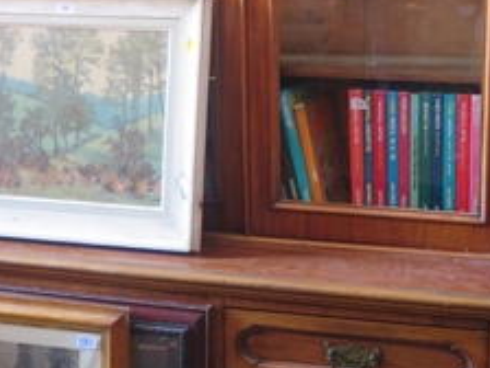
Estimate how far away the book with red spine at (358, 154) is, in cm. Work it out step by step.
Edges: (357, 88), (357, 205)
Real size ≈ 19.1 cm
Apparent size = 205 - 88 = 117 px
Focal length ≈ 810 px
Depth = focal length · real size / apparent size = 810 · 19.1 / 117 = 132.2 cm
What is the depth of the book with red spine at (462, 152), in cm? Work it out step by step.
Edges: (463, 93), (460, 212)
Real size ≈ 18.4 cm
Apparent size = √((463 - 460)² + (212 - 93)²) = 119 px
Depth = focal length · real size / apparent size = 810 · 18.4 / 119 = 125.2 cm
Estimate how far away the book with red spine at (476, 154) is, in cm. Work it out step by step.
Edges: (476, 94), (474, 215)
Real size ≈ 18.6 cm
Apparent size = √((476 - 474)² + (215 - 94)²) = 121 px
Depth = focal length · real size / apparent size = 810 · 18.6 / 121 = 124.5 cm
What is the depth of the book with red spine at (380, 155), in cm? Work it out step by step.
Edges: (379, 88), (378, 207)
Real size ≈ 19.1 cm
Apparent size = √((379 - 378)² + (207 - 88)²) = 119 px
Depth = focal length · real size / apparent size = 810 · 19.1 / 119 = 130.0 cm
